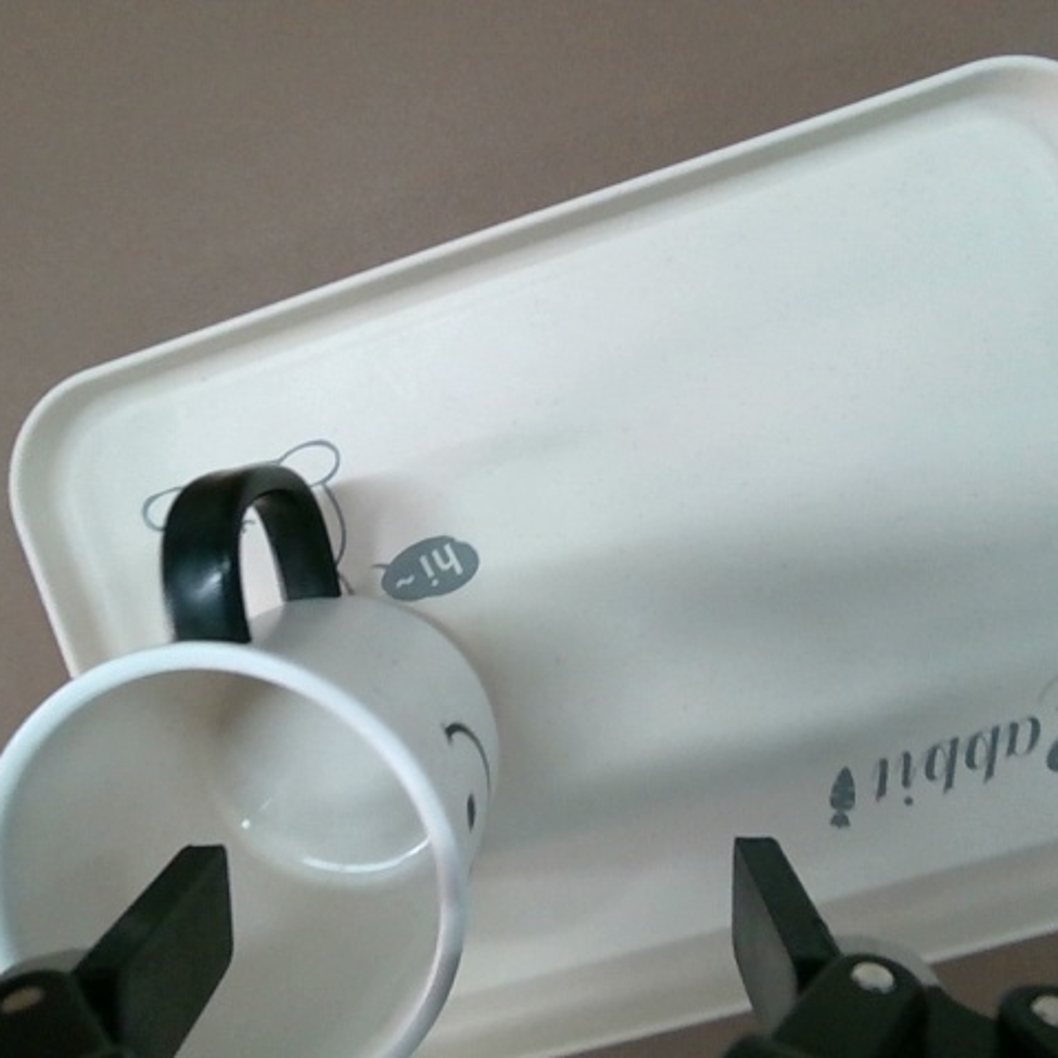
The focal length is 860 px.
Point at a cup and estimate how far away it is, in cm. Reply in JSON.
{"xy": [316, 737], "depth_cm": 24.3}
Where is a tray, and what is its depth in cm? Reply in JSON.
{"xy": [790, 457], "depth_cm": 23.0}
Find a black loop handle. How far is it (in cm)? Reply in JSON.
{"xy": [203, 585], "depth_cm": 16.8}
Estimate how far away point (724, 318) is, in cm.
22.8
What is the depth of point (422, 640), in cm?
21.8
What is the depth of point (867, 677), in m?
0.235
